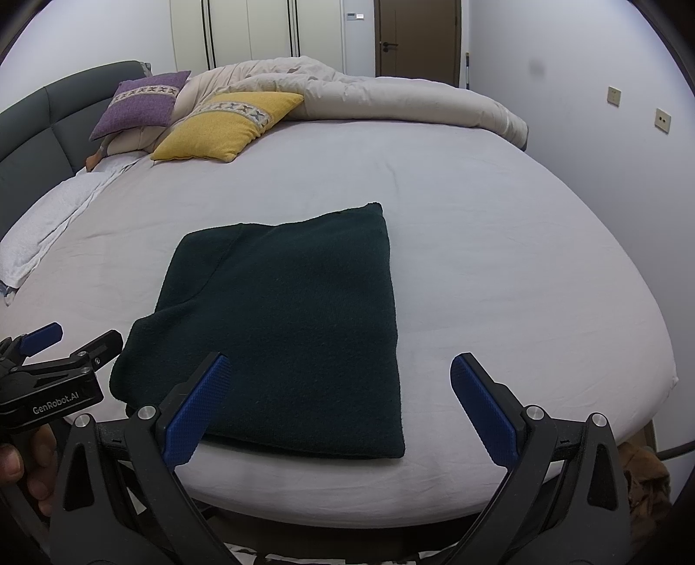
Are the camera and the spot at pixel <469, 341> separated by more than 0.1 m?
Yes.

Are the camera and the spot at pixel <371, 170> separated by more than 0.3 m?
Yes.

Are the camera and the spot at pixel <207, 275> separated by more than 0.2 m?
Yes.

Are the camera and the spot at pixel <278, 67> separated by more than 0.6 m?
Yes.

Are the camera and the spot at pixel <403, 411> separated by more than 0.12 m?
Yes.

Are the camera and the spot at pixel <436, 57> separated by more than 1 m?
Yes.

